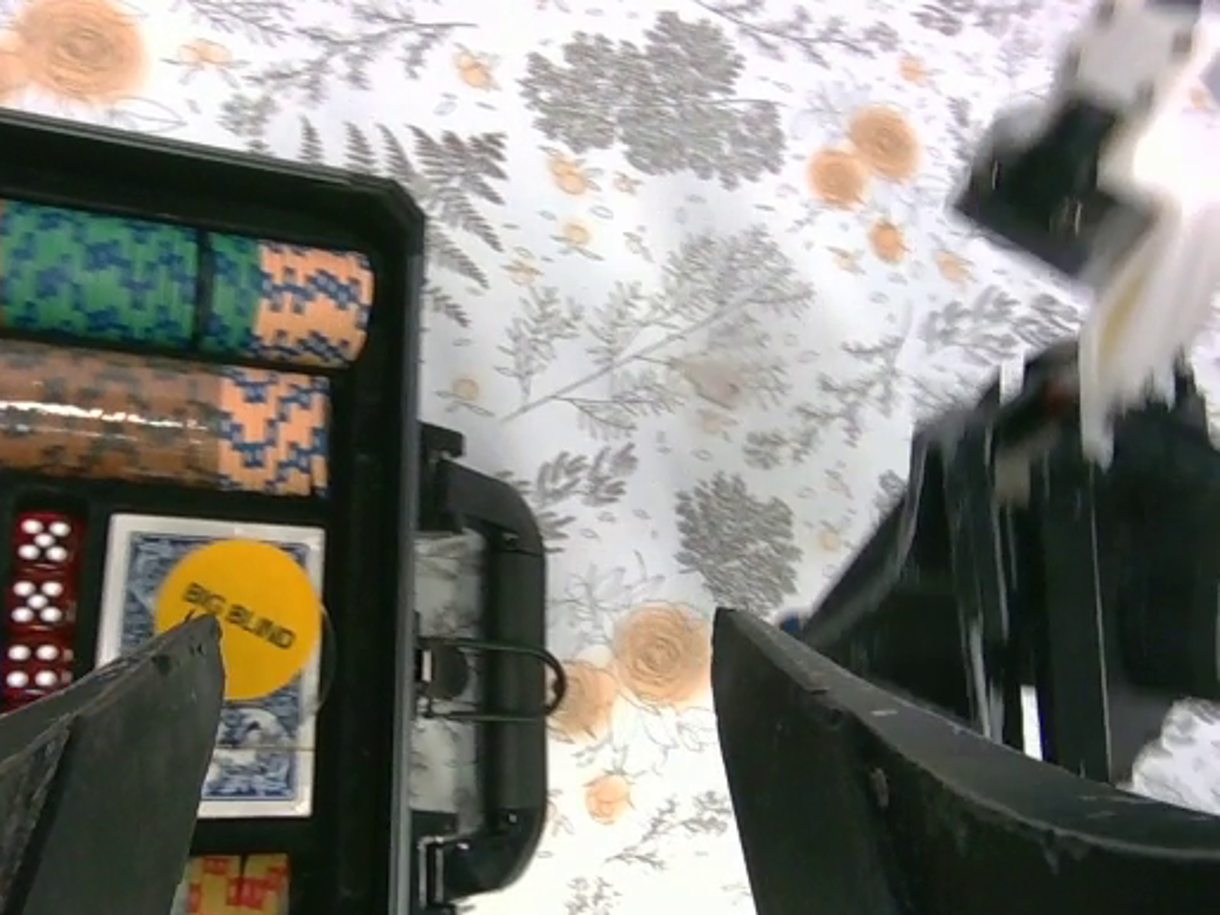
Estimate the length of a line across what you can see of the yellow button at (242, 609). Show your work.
Actual size ≈ 4.9 cm
Endpoints: (187, 554), (302, 670)
Size in pixels = √((302 - 187)² + (670 - 554)²) = 163 px
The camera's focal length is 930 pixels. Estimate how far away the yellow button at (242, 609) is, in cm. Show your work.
Depth = focal length × actual size / size in pixels = 930 × 4.9 / 163 = 28.0 cm
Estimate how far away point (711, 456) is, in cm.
38.6
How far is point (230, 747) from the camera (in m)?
0.28
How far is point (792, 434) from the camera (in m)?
0.40
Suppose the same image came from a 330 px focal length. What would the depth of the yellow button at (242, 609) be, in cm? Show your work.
Depth = focal length × actual size / size in pixels = 330 × 4.9 / 163 = 9.9 cm
